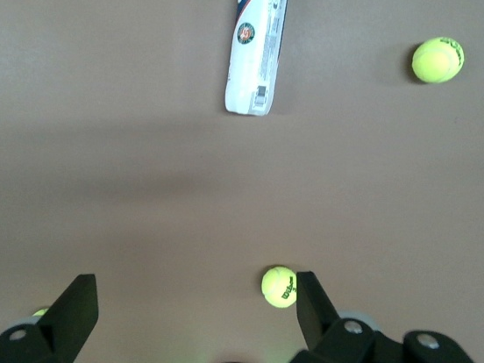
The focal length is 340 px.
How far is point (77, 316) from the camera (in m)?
0.13
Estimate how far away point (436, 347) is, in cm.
9.1
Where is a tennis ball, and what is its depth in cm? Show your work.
Location: (438, 58)
Edge pixels: (422, 44), (453, 75)
Apparent span = √((453 - 422)² + (75 - 44)²) = 44 px
Physical span ≈ 6.5 cm
Depth = focal length · physical span / apparent span = 340 · 6.5 / 44 = 50.2 cm
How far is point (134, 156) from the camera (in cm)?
60.6
